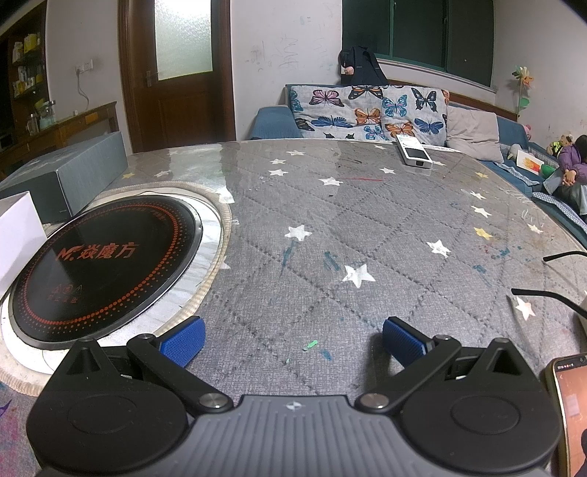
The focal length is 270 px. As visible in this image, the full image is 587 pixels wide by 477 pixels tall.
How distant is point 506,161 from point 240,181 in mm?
2402

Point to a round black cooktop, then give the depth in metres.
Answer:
(102, 257), 0.216 metres

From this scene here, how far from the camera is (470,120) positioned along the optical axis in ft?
5.522

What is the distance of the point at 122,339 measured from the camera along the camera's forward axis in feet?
0.475

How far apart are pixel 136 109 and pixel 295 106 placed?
1241mm

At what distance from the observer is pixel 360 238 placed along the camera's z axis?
228 mm

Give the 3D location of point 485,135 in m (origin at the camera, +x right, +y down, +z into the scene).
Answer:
(1.536, -0.855, 1.688)

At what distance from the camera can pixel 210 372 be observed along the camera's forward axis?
12.8 centimetres

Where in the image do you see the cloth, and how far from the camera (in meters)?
(367,220), 0.253 meters

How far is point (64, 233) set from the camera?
256 millimetres

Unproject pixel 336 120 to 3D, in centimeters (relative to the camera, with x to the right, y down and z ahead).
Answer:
(27.2, -75.3, 161.1)

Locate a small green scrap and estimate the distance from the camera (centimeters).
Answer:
(310, 344), 14.4 centimeters

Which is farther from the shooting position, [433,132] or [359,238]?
[433,132]

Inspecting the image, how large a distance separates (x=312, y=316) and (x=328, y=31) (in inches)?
81.01

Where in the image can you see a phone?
(572, 408)

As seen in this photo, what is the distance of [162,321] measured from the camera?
161 millimetres

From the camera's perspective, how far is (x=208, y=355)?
0.137 m

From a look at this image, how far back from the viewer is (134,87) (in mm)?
1627

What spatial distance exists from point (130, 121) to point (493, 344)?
234.3 centimetres

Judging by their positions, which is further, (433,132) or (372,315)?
(433,132)

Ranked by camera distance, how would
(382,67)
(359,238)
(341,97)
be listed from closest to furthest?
(359,238) < (341,97) < (382,67)
